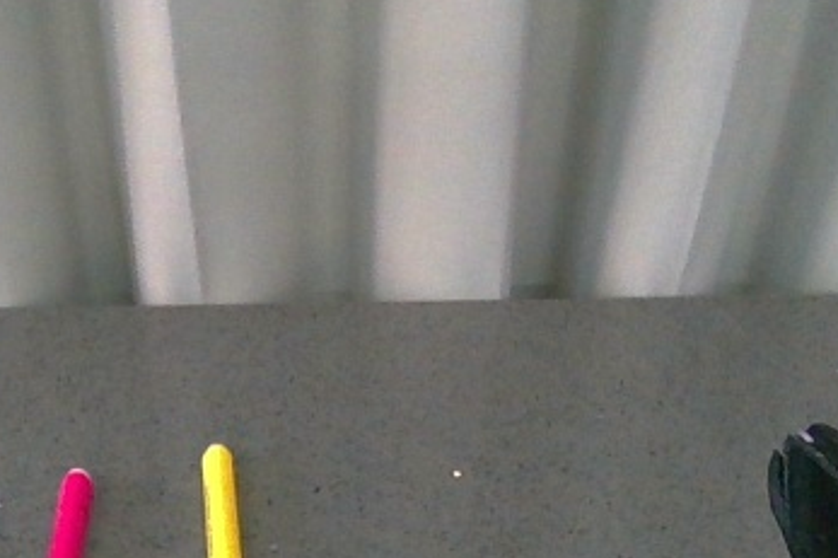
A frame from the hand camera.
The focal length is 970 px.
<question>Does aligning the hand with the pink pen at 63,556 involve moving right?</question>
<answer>nope</answer>
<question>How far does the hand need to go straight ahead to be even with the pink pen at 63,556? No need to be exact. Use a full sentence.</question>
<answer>The pink pen at 63,556 lies ahead of the gripper tips, along the gripper axis, by 9 inches.</answer>
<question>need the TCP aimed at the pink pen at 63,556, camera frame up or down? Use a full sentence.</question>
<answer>To aim directly at the pink pen at 63,556, the end effector must shift, in its own camera frame, down.</answer>
